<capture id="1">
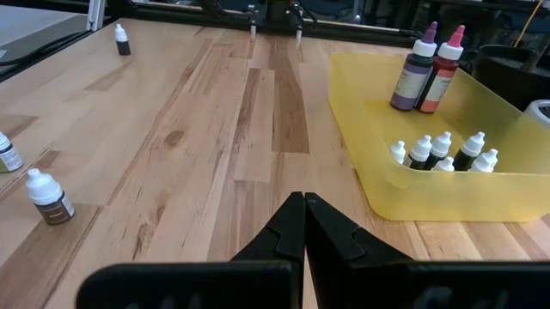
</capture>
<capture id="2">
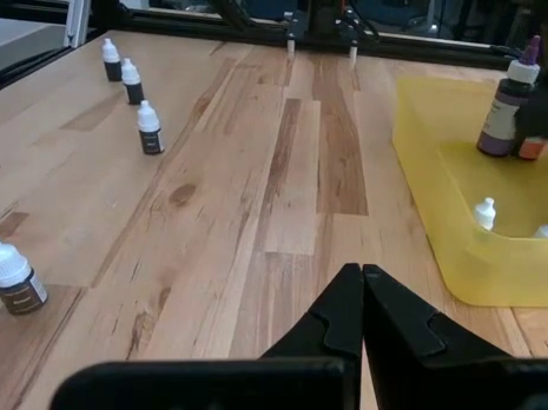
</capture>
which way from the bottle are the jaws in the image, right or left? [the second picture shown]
Right

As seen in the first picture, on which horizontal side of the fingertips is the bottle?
Right

